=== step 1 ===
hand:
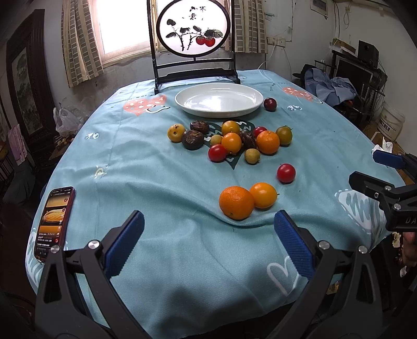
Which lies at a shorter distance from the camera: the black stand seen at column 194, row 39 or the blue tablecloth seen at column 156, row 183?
blue tablecloth
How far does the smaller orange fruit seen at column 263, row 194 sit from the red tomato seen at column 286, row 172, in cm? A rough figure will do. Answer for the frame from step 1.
6
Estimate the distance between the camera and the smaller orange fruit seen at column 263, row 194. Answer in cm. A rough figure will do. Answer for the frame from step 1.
19
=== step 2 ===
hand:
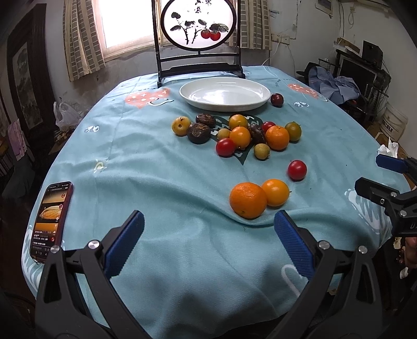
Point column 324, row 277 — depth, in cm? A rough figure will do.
4
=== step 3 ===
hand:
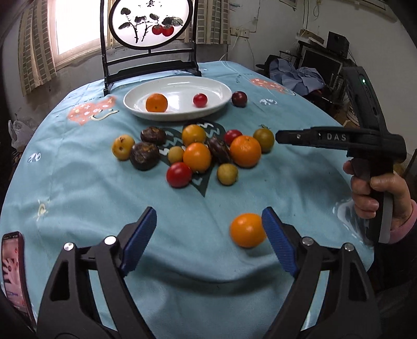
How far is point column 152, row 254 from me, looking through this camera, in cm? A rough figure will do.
13
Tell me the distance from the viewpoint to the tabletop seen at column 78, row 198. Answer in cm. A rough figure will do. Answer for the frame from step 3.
17
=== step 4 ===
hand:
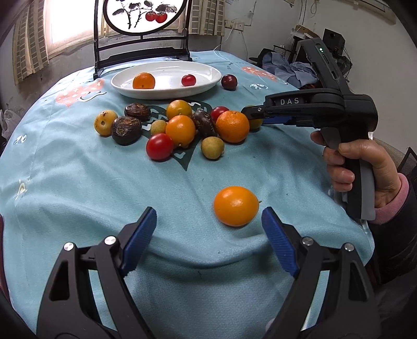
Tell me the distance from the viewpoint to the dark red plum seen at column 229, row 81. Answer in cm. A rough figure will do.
33
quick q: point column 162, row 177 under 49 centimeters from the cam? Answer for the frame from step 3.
yes
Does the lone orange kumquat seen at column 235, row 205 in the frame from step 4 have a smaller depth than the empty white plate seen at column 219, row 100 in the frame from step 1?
yes
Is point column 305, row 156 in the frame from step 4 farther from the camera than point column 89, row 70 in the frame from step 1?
no
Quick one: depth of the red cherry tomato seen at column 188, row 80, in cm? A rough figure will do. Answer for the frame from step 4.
30
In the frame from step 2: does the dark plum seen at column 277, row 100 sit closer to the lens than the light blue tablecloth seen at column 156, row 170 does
no
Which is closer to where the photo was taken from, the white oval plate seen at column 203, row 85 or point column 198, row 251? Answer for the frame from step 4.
point column 198, row 251
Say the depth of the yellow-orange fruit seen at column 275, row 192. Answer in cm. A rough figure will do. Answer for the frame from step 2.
18
